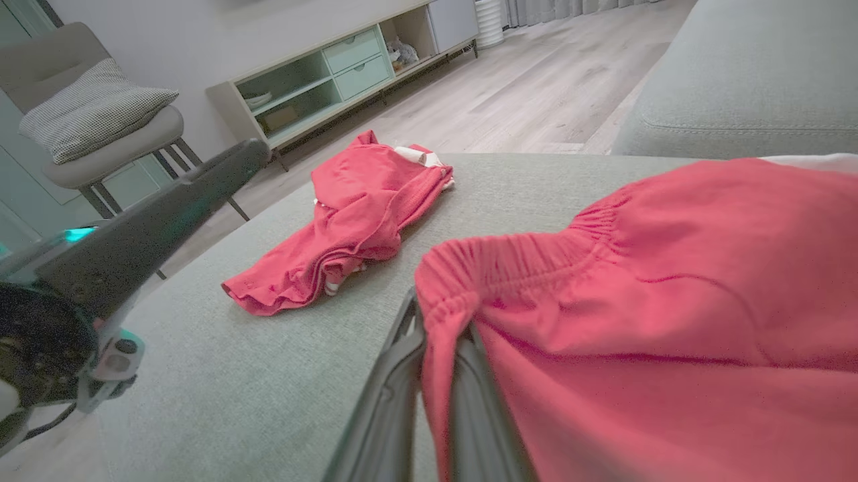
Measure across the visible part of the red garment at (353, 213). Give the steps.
Actual size ≈ 18.5 cm
Endpoints: (272, 314), (399, 156)
Apparent size = √((399 − 272)² + (314 − 156)²) = 203 px
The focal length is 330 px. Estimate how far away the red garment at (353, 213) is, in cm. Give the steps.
Distance = focal length × actual size / apparent size = 330 × 18.5 / 203 = 30.1 cm
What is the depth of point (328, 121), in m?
2.35
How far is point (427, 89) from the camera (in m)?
2.35
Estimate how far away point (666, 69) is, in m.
0.51
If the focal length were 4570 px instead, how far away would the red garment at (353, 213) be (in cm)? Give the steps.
Distance = focal length × actual size / apparent size = 4570 × 18.5 / 203 = 416.5 cm
